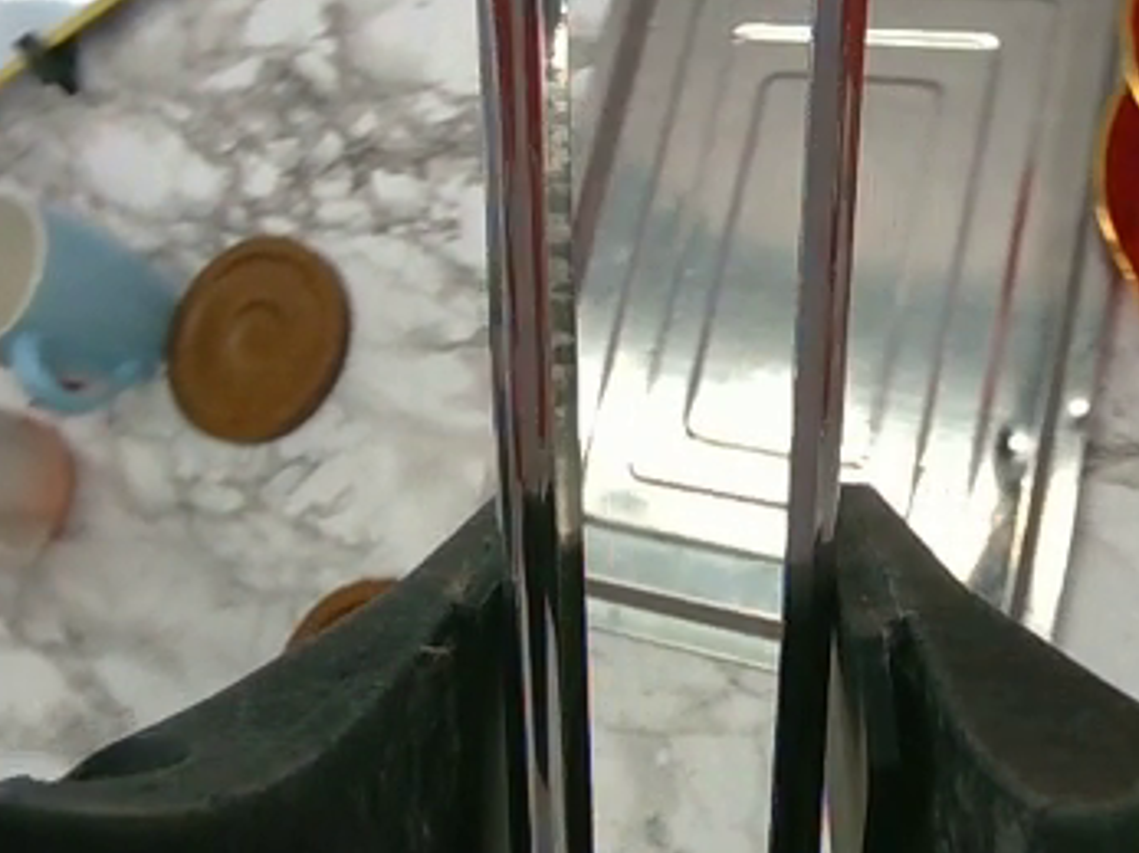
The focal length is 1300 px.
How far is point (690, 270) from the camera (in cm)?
59.1
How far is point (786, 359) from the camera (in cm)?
56.4
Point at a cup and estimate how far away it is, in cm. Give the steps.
Location: (34, 290)
Opposite edges: (10, 365), (90, 225)
Size in the image = sqrt((90 - 10)**2 + (365 - 225)**2) = 161 px
Real size ~ 7.8 cm
Depth = focal length * real size / size in the image = 1300 * 7.8 / 161 = 63.0 cm
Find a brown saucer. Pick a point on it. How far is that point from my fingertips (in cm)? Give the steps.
Where the fingertips would meet: pixel (685, 496), depth ~ 14.9 cm
Brown saucer: pixel (260, 332), depth ~ 66.3 cm
Forward = object depth - fingertip depth = 66.3 - 14.9 = 51.4 cm
Right of the fingertips ~ -24.2 cm
Down from the fingertips ~ -2.1 cm
Total distance = sqrt(forward**2 + right**2 + down**2) = sqrt(51.4**2 + (-24.2)**2 + (-2.1)**2) = 56.9 cm
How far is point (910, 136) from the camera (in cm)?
57.1
